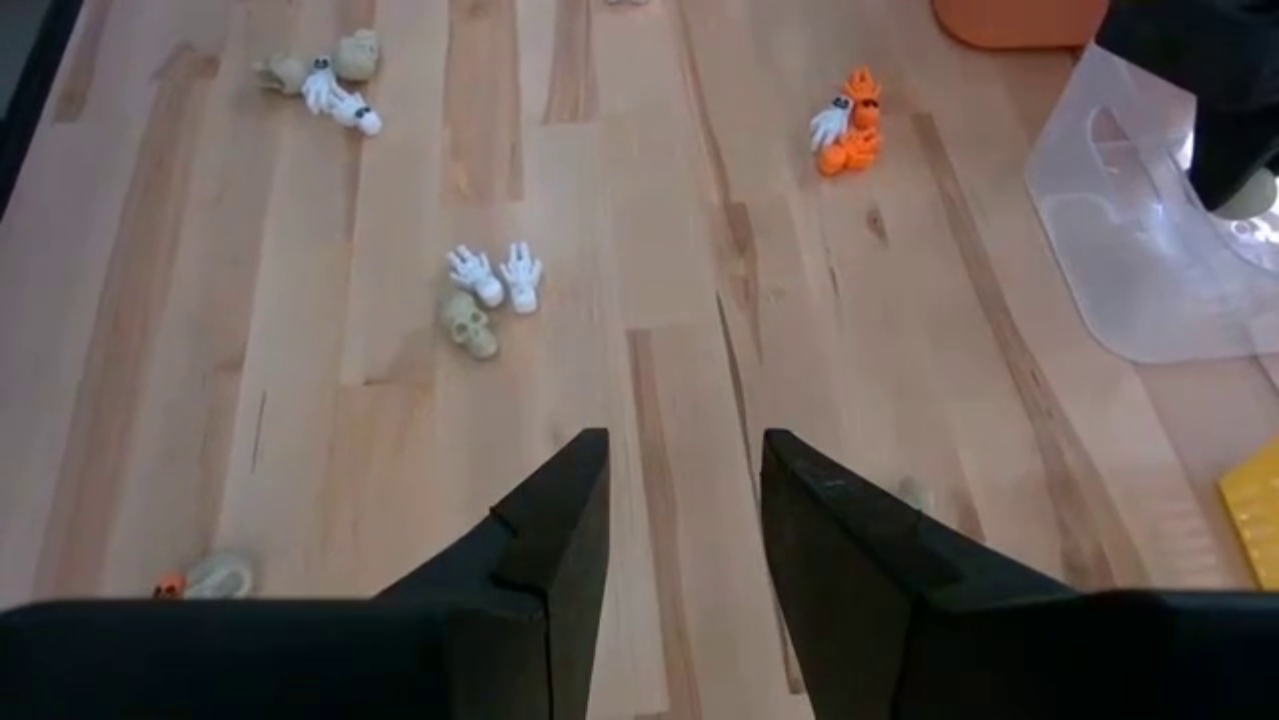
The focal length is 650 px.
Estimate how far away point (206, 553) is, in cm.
26.2
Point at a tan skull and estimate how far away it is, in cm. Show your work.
Location: (468, 327)
Edge pixels: (453, 295), (484, 358)
Span in pixels = √((484 − 453)² + (358 − 295)²) = 70 px
Actual span ≈ 3.1 cm
Distance = focal length × actual span / span in pixels = 650 × 3.1 / 70 = 28.8 cm
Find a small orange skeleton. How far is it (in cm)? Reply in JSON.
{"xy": [850, 153], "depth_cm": 32.4}
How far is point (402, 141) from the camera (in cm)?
35.0
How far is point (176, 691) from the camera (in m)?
0.034
